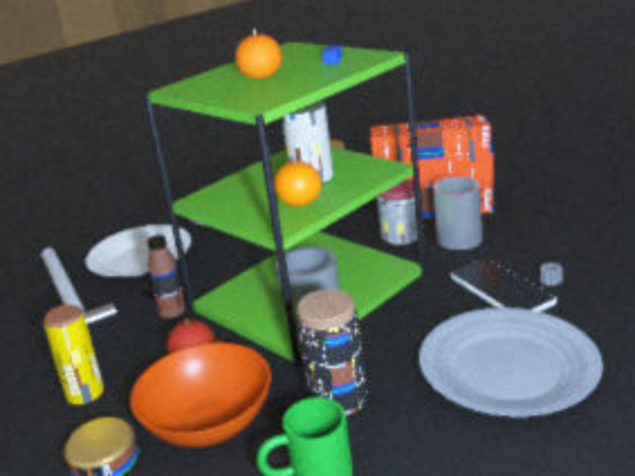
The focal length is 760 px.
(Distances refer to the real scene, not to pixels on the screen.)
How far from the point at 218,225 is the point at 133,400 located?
0.878ft

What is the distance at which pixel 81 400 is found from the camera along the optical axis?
105.6 cm

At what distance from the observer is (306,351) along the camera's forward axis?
0.948 meters

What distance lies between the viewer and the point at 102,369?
44.55 inches

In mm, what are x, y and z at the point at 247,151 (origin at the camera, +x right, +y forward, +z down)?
(-173, 1874, -214)

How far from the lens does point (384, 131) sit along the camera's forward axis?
1392mm

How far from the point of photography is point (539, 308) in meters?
1.133

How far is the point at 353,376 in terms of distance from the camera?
96.0cm

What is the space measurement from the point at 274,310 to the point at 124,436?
1.081 ft

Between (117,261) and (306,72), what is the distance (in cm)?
57.6

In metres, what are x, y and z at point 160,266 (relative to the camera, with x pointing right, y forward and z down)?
(-0.247, 1.193, 0.044)

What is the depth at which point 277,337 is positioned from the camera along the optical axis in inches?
44.49

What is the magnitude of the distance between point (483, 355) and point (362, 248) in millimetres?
350

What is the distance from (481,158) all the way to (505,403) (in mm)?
546

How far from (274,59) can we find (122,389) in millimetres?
511

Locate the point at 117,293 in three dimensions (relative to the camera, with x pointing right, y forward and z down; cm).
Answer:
(-34.9, 132.6, 9.6)

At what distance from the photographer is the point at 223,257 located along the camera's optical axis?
1398mm

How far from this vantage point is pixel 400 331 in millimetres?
1133
